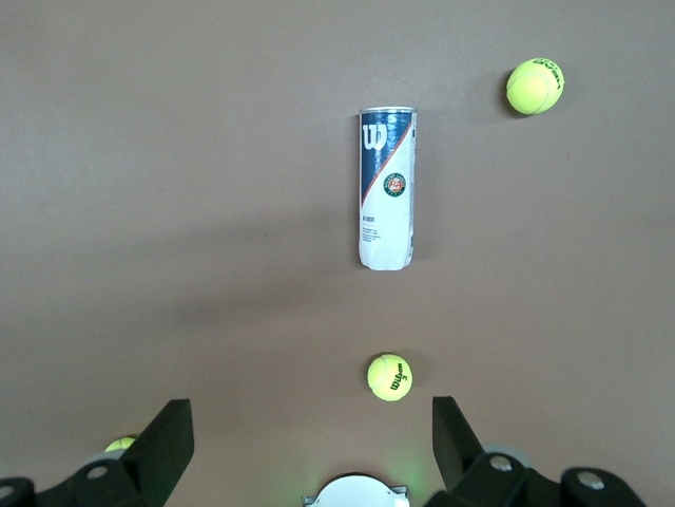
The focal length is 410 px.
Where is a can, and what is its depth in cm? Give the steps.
Pixel: (387, 136)
Edges: (386, 269), (388, 107)
Apparent span = √((388 − 386)² + (269 − 107)²) = 162 px
True span ≈ 20.8 cm
Depth = focal length × true span / apparent span = 410 × 20.8 / 162 = 52.6 cm
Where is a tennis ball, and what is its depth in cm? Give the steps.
Pixel: (535, 85)
Edges: (535, 58), (535, 113)
Apparent span = 113 − 58 = 55 px
True span ≈ 6.6 cm
Depth = focal length × true span / apparent span = 410 × 6.6 / 55 = 49.2 cm
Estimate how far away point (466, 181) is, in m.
0.586
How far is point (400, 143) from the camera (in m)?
0.506
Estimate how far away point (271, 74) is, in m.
0.548
